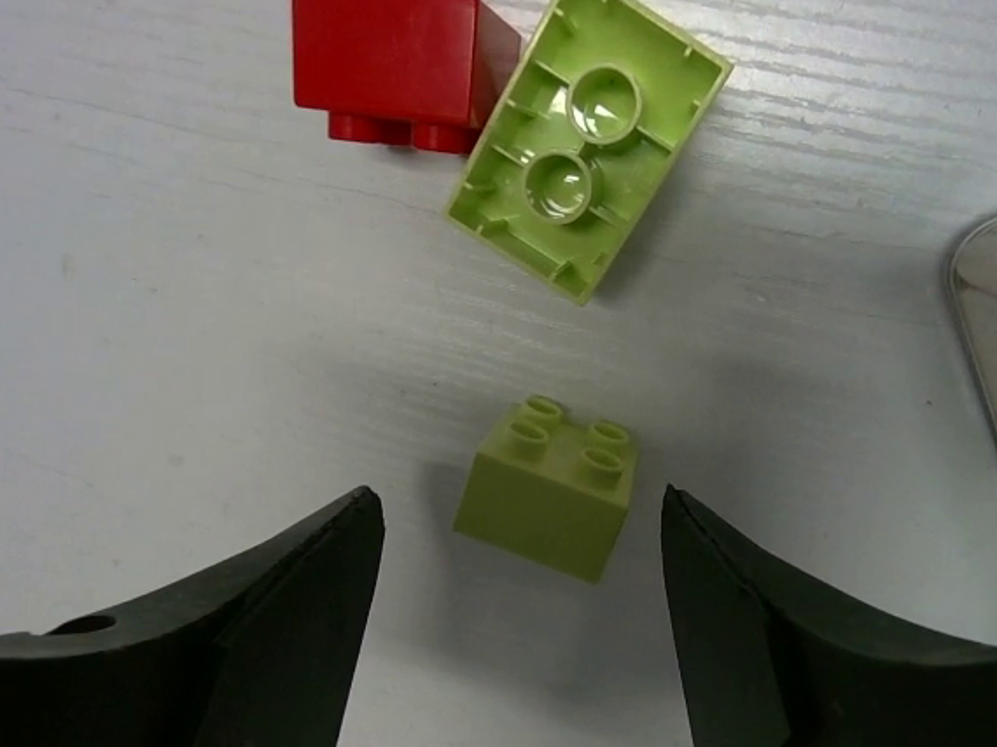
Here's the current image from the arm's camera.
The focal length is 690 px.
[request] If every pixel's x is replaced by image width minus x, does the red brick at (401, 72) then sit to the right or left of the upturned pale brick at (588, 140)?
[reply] right
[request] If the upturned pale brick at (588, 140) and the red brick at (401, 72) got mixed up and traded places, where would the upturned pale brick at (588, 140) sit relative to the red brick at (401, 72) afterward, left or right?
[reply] left
